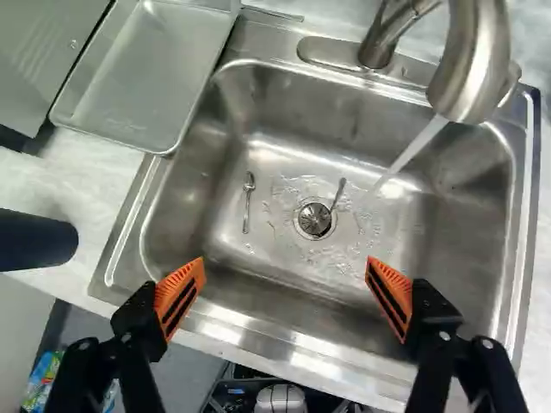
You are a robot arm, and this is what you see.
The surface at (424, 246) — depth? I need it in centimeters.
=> 43.5 centimeters
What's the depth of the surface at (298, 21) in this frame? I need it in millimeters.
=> 361 millimeters
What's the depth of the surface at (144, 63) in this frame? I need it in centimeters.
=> 35.1 centimeters
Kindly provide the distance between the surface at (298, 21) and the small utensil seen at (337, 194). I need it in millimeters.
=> 354 millimeters
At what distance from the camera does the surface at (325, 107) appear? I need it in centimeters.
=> 39.8 centimeters
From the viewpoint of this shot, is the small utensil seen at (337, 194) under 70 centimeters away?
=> Yes
